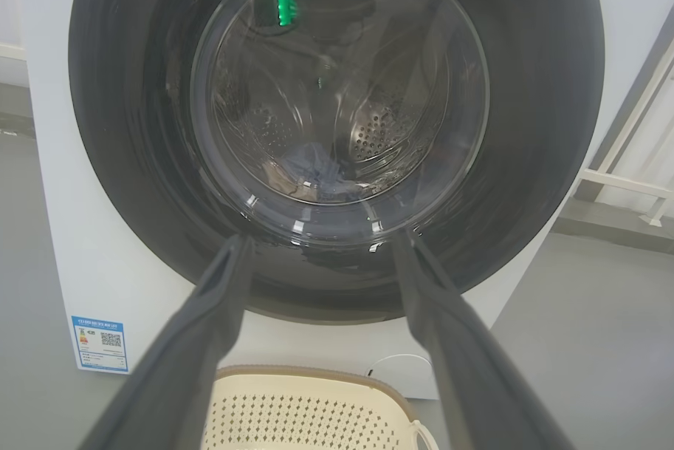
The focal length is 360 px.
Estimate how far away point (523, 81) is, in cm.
32.8
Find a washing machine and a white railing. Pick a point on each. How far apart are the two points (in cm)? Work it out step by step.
Washing machine: at (325, 83), depth ≈ 35.6 cm
White railing: at (669, 193), depth ≈ 148.0 cm
Gap across the image ≈ 143.0 cm
Depth gap = 148.0 − 35.6 = 112.4 cm
Total distance = √(gap across the image² + depth gap²) = √(143.0² + 112.4²) = 181.9 cm
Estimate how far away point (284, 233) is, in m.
0.415
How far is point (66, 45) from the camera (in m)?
0.312
